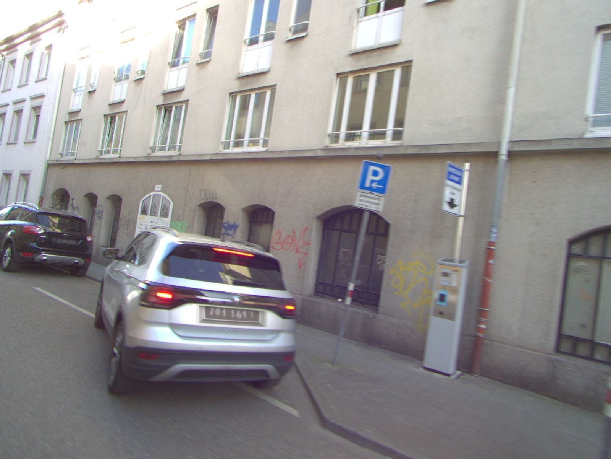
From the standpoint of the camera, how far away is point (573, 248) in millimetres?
5490

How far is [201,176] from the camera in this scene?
1039cm

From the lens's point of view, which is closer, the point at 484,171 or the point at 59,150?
the point at 484,171

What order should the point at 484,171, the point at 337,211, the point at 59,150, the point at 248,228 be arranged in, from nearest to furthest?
the point at 484,171, the point at 337,211, the point at 248,228, the point at 59,150

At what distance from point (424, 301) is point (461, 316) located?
0.72 metres

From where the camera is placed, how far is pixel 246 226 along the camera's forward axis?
950 cm

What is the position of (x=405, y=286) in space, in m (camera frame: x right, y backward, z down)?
(1.78, -6.64, 0.98)

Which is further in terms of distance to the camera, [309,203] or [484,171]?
[309,203]

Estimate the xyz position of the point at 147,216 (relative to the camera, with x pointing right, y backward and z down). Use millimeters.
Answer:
(-4871, -11679, -372)

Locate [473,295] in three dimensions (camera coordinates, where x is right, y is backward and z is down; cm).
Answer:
(270, -599, 101)

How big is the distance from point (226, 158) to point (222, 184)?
2.20 ft

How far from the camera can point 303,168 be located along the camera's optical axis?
27.3ft

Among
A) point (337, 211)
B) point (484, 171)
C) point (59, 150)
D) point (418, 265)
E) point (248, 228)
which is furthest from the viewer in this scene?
point (59, 150)

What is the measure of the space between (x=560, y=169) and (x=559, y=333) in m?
2.31

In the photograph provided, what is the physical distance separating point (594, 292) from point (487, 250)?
4.88ft

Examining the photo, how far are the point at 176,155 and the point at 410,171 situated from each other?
7141 mm

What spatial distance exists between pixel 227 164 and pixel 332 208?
137 inches

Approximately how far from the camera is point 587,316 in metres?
5.32

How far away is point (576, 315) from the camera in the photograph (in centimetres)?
538

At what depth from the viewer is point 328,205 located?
7.82 metres

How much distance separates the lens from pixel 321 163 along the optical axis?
8081 millimetres

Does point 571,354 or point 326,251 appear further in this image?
point 326,251

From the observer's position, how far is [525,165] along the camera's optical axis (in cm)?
582
